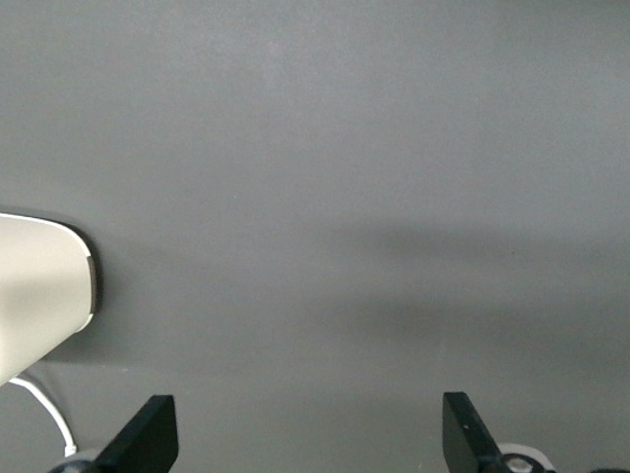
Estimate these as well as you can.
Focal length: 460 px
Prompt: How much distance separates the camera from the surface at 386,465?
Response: 57 centimetres

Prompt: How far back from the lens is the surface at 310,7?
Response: 45 centimetres

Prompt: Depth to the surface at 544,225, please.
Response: 48 centimetres

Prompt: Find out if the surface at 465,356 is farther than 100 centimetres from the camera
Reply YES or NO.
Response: NO

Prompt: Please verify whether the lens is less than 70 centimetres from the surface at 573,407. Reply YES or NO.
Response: YES

